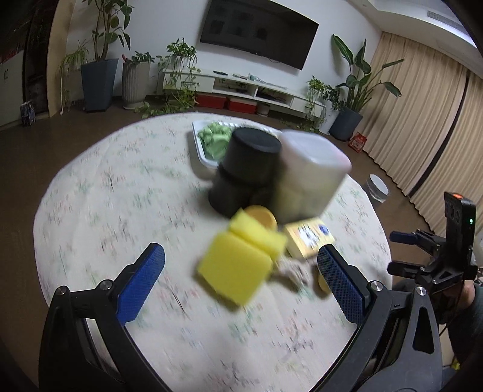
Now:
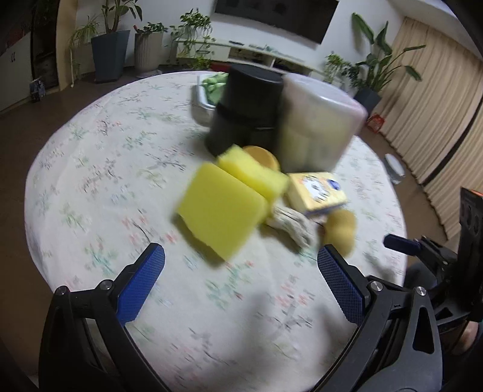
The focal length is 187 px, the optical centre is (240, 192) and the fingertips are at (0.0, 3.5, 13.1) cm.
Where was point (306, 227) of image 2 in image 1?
[303, 272]
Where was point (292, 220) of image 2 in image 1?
[292, 269]
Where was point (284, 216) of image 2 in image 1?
[285, 267]
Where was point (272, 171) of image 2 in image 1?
[274, 232]
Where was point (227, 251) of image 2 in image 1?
[243, 299]
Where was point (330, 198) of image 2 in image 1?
[320, 243]
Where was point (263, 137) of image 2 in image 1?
[261, 194]
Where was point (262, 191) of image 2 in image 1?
[267, 251]
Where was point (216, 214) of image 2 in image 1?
[233, 273]
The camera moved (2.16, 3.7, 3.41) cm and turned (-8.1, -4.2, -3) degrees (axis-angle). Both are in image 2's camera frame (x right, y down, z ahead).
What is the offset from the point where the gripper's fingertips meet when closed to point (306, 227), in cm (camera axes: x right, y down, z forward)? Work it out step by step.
Match in image 1: (303, 272)
Lens distortion: too large to triangulate
Depth by eye ≈ 17.0 cm
Right of the camera ≈ 6.4 cm
Down from the camera ≈ 3.3 cm
From the fingertips = (right, down, depth) - fingertips = (6.4, 3.3, 17.0) - (0.0, 3.5, 13.1) = (6.4, -0.2, 3.9) cm
Would closing now pinch that exact spot? no
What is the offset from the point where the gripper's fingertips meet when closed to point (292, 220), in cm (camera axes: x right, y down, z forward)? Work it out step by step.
Match in image 1: (292, 269)
Lens distortion: too large to triangulate
Depth by eye ≈ 16.8 cm
Right of the camera ≈ 4.9 cm
Down from the camera ≈ 2.6 cm
From the fingertips = (right, down, depth) - fingertips = (4.9, 2.6, 16.8) - (0.0, 3.5, 13.1) = (4.9, -0.9, 3.7) cm
Would closing now pinch that exact spot? no
